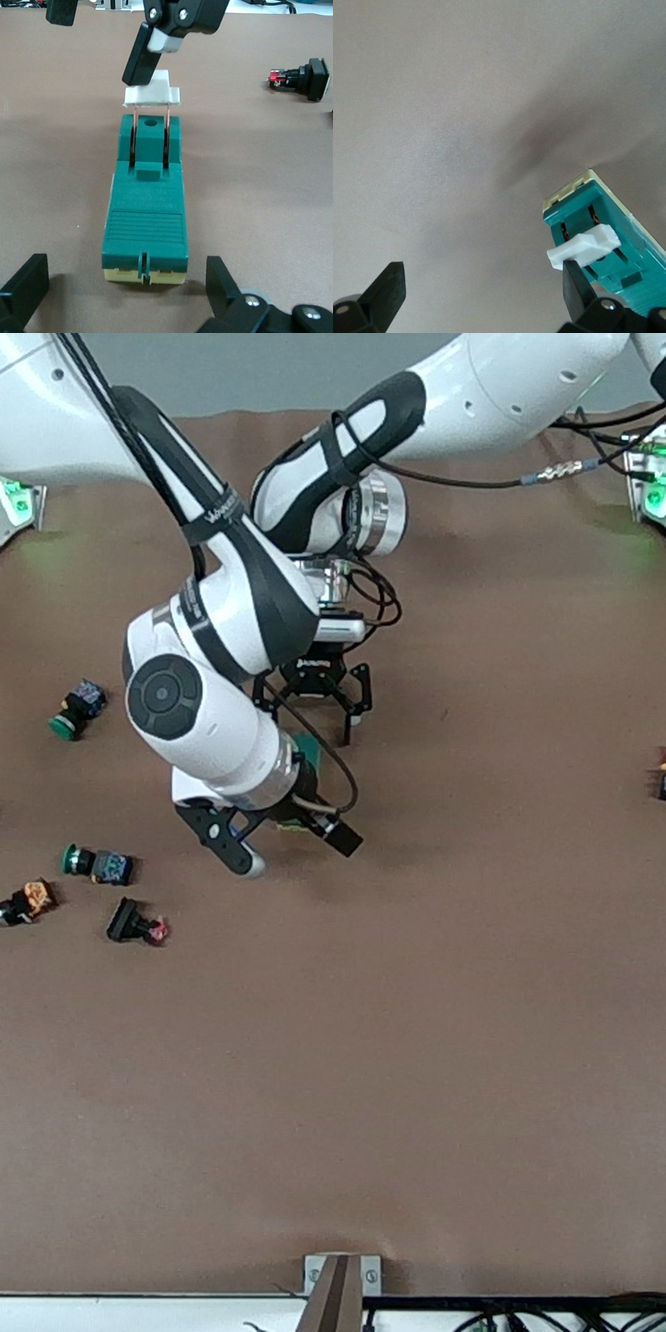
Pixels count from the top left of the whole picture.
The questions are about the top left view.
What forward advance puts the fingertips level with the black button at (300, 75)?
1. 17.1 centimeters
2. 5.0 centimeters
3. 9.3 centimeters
1. 17.1 centimeters
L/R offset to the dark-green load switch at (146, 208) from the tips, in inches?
Right 0.5 inches.
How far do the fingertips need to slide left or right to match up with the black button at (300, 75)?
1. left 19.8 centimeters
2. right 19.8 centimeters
2. right 19.8 centimeters
